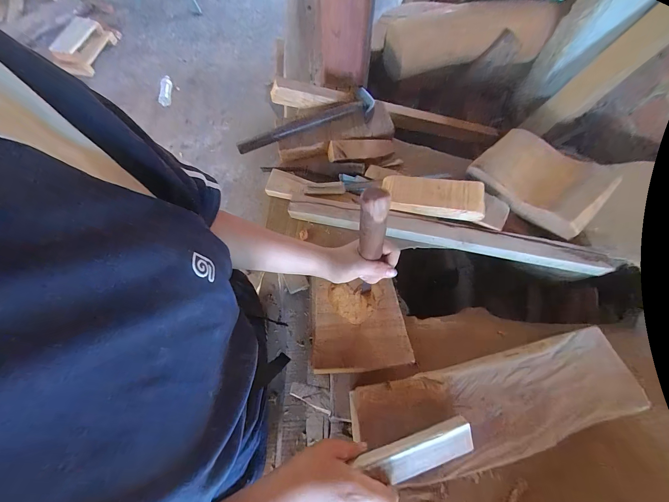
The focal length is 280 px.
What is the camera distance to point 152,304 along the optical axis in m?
0.18

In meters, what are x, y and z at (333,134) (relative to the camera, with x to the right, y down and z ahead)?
(-0.002, -0.276, 0.672)

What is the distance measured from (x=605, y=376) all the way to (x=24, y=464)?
67.0 centimetres

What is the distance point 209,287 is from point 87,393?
0.305 feet

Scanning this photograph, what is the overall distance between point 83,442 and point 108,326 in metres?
0.06

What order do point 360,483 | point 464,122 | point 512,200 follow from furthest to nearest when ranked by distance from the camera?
1. point 464,122
2. point 512,200
3. point 360,483

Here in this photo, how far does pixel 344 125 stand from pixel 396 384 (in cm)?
56.1

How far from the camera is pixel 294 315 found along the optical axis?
26.26 inches

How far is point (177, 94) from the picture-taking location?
6.521 ft

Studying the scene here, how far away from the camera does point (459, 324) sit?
1.746ft

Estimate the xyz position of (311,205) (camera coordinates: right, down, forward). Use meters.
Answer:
(-0.047, -0.094, 0.580)

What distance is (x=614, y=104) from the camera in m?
0.90

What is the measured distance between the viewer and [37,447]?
127 mm

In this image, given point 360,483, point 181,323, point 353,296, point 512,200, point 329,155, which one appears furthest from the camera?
point 329,155

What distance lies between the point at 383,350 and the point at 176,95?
7.594ft

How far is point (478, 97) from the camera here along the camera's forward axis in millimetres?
1100

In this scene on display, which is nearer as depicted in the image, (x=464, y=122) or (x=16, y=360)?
(x=16, y=360)

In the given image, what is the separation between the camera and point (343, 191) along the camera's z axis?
604 millimetres

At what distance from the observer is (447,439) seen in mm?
353

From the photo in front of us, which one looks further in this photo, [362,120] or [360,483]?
[362,120]

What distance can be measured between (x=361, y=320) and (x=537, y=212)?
0.40 meters

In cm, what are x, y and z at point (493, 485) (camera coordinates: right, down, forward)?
(24.3, 35.8, 43.5)

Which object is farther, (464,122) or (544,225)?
(464,122)
